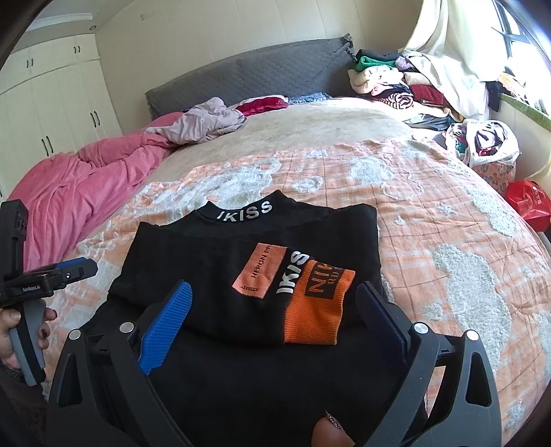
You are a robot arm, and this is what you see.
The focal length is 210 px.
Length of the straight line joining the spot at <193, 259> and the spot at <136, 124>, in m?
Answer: Straight line: 2.822 metres.
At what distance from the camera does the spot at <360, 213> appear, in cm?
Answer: Approximately 25.7 centimetres.
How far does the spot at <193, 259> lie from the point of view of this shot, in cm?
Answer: 26.2 centimetres, roughly.
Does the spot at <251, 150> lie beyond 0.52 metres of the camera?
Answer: Yes
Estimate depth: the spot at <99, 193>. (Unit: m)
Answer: Roughly 0.557 metres from the viewpoint.
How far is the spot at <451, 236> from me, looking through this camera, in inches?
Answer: Its depth is about 8.3 inches.
